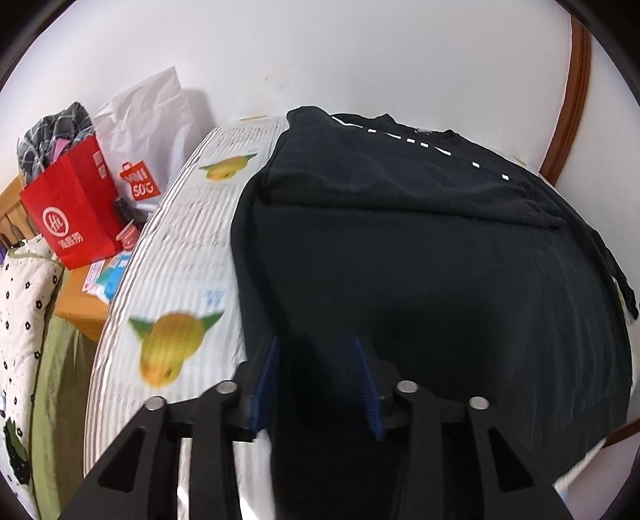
How long would a straight line from the fruit-print tablecloth seen at column 188, row 248 to point column 488, row 132 be? [inches] Digits only. 28.8
whats closer to the camera point column 311, row 335 or the black sweatshirt seen at column 440, row 280 point column 311, row 335
Which one is closer up, the fruit-print tablecloth seen at column 188, row 248 or point column 265, row 82? fruit-print tablecloth seen at column 188, row 248
From this vantage point, how far off is point column 475, row 203? [inches] Digits only. 10.1
What's the camera depth reading for point column 341, row 82? [inches] Digits only. 15.6
